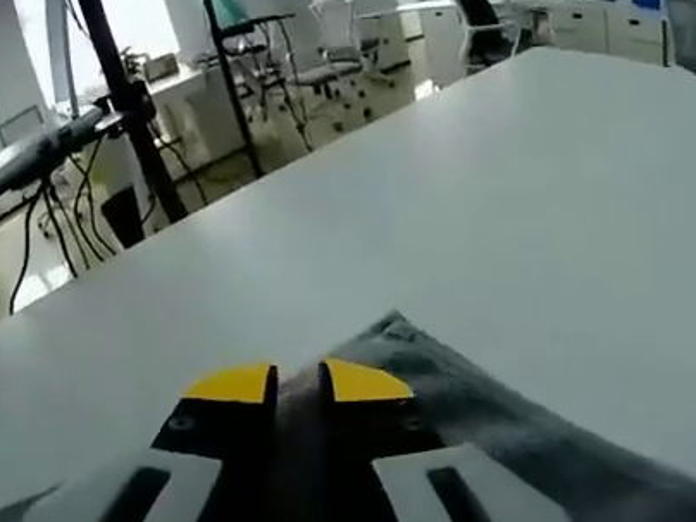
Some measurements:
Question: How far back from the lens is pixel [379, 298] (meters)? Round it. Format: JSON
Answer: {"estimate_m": 0.21}

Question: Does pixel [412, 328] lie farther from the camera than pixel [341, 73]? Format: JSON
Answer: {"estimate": false}

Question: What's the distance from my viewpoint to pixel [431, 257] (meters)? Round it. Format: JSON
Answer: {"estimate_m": 0.22}

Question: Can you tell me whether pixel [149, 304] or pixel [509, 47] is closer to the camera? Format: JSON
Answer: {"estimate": "pixel [149, 304]"}

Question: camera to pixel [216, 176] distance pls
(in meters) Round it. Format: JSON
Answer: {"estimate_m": 2.37}

